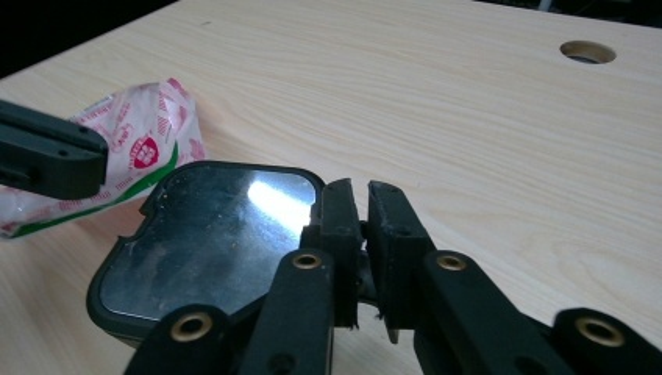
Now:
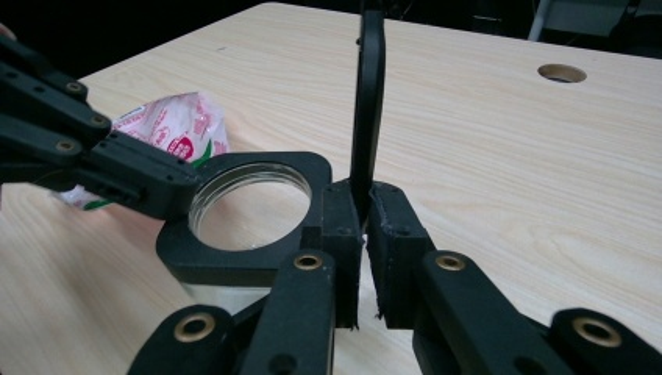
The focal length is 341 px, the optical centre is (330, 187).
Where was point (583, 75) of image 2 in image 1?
[611, 54]
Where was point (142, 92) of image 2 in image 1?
[117, 76]
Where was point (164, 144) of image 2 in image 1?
[127, 145]
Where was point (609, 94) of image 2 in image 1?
[643, 77]
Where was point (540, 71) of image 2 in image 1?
[563, 49]
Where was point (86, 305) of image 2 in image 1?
[44, 338]
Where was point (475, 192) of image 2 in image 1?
[490, 199]
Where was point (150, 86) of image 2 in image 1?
[126, 68]
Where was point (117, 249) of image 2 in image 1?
[83, 267]
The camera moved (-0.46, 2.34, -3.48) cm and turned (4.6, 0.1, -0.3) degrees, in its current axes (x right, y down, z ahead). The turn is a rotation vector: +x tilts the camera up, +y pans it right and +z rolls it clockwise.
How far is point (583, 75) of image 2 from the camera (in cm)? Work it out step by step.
In image 1: (611, 54)
Lens distortion: small
Without the rotation = (611, 54) rotated by (-4.6, -0.1, 0.3) degrees = (603, 86)
Disparity in x = 603 - 583 = 20 px
Pixels from centre = 603 - 330 = 273 px
Depth = (focal length · move right - pixels from centre · move ahead) / disparity = (341 · (-0.46) - 273 · (-3.48)) / 20 = (-156.86 - (-950.04)) / 20 = 793.18 / 20 = 39.7 cm
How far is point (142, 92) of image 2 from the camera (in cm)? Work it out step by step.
In image 1: (117, 76)
Lens distortion: small
Without the rotation = (117, 76) rotated by (-4.6, -0.1, 0.3) degrees = (121, 104)
Disparity in x = 121 - 142 = -21 px
Pixels from centre = 121 - 330 = -209 px
Depth = (focal length · move right - pixels from centre · move ahead) / disparity = (341 · (-0.46) - (-209) · (-3.48)) / (-21) = (-156.86 - 727.32) / (-21) = -884.18 / (-21) = 42.1 cm
